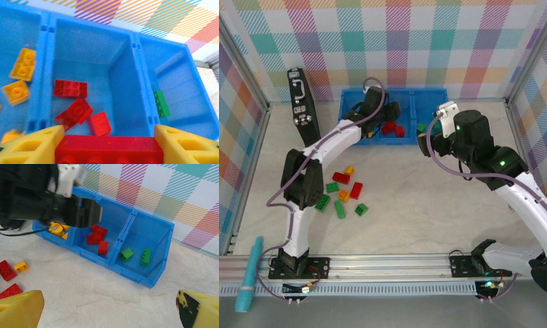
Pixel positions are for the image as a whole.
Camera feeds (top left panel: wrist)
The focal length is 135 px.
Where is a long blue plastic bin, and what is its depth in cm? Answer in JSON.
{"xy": [137, 85], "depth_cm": 22.3}
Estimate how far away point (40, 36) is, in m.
0.182
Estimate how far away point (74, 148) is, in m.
0.074
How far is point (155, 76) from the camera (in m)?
0.389
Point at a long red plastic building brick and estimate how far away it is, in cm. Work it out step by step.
Pixel: (108, 148)
Edge pixels: (55, 149), (161, 149)
Size in the image = 161 - 55 = 106 px
True size ≈ 6.0 cm
Depth = focal length × true size / size in the image = 135 × 6.0 / 106 = 7.6 cm
